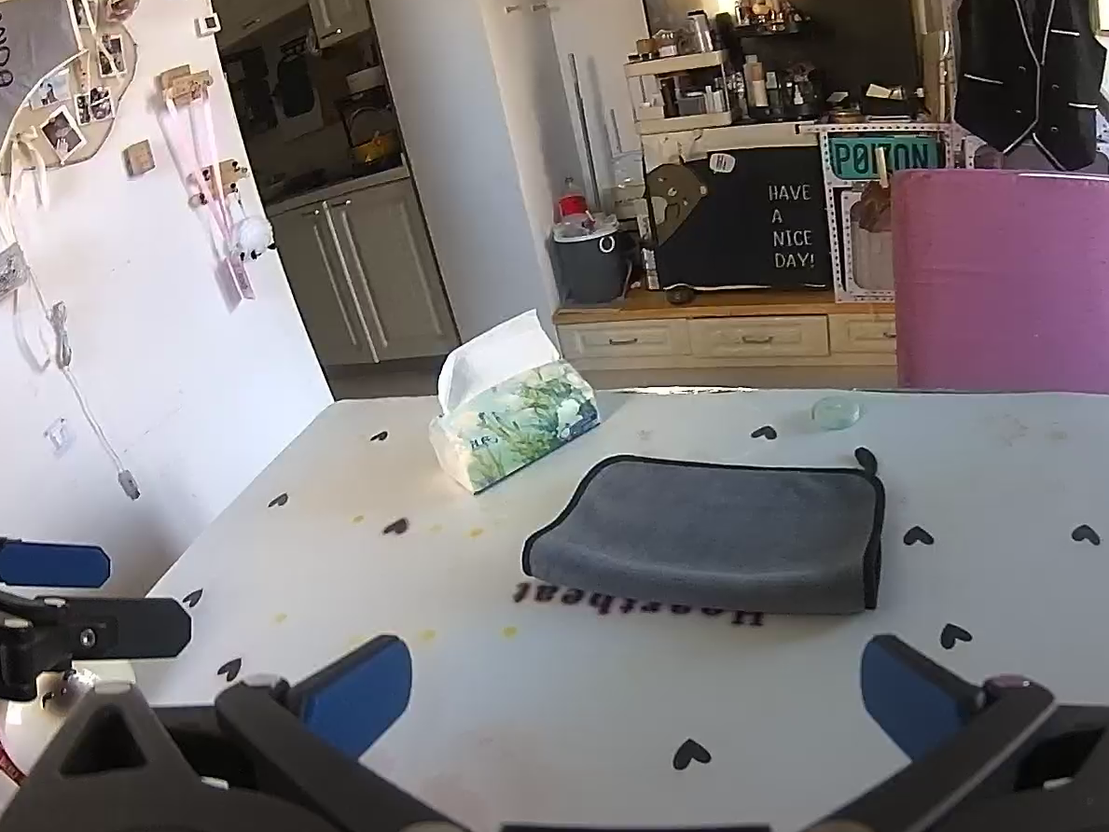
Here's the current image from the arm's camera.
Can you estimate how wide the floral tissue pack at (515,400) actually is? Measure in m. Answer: ~0.174 m
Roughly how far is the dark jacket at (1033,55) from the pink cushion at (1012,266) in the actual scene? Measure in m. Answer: ~0.620 m
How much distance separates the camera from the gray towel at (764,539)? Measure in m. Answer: ~0.574 m
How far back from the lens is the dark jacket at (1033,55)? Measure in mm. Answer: ~1423 mm
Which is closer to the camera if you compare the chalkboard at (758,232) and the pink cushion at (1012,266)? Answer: the pink cushion
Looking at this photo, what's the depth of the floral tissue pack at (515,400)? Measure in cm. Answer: ~73.1 cm
